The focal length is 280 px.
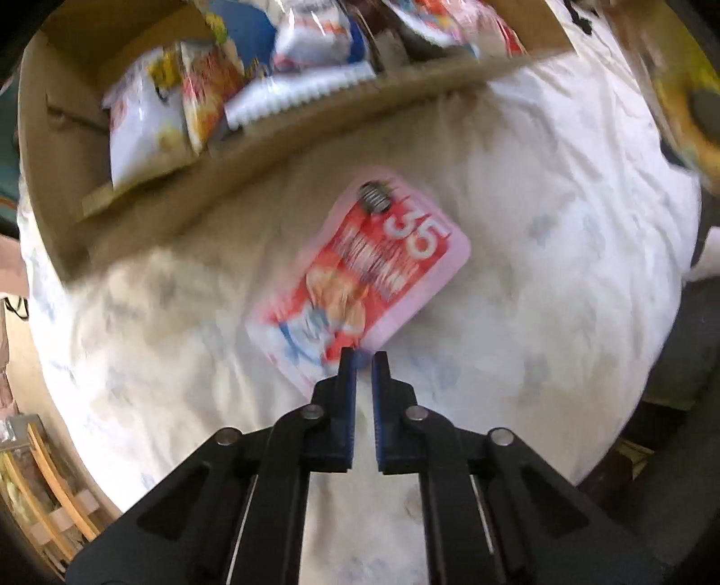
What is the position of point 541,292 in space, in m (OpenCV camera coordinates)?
(0.100, 0.002, 0.131)

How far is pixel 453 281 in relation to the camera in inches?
5.11

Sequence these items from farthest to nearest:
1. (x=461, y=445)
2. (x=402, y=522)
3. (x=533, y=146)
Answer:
(x=533, y=146), (x=402, y=522), (x=461, y=445)

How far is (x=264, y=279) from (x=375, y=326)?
56 millimetres

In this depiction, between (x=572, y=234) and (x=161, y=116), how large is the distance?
22.8 centimetres

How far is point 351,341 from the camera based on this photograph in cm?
11.5

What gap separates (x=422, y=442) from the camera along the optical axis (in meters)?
0.067

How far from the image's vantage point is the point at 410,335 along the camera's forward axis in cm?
12.6

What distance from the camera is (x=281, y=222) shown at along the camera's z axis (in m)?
0.129

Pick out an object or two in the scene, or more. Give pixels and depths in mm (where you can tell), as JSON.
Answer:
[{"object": "cardboard box", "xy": [252, 149]}, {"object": "white bed sheet", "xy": [563, 225], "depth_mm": 136}]

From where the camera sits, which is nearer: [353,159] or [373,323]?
[373,323]

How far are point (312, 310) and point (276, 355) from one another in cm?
2.7

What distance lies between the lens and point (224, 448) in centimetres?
5.8

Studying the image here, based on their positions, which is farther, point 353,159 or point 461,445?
point 353,159

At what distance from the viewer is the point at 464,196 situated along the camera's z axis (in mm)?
135

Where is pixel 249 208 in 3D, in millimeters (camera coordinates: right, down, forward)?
(-58, -41, 129)

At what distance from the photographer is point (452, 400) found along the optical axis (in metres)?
0.122

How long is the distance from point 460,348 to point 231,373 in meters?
0.111
